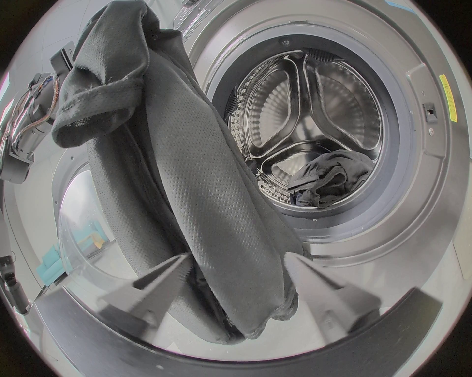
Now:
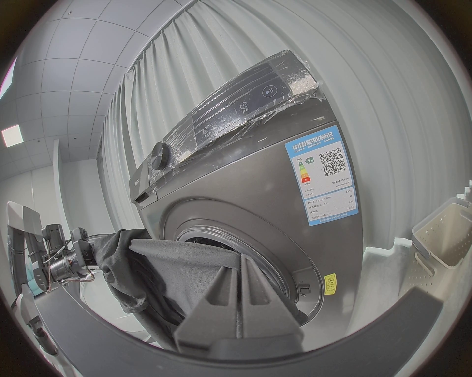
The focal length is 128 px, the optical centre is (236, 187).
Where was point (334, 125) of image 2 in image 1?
out of view
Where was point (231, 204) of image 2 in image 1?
out of view
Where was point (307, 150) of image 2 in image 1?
out of view
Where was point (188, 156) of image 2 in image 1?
out of view
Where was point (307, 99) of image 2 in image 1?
out of view
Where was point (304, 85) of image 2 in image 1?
out of view
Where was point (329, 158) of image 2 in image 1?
out of view
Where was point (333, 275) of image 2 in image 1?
moved
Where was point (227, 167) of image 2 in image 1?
out of view
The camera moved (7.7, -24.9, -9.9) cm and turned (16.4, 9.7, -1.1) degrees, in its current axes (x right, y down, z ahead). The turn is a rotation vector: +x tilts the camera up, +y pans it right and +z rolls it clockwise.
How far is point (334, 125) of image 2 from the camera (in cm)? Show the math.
In image 1: out of view, so can't triangulate
Estimated depth ≈ 11.6 cm
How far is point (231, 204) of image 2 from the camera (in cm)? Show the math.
In image 1: out of view, so can't triangulate
Estimated depth ≈ 20.4 cm
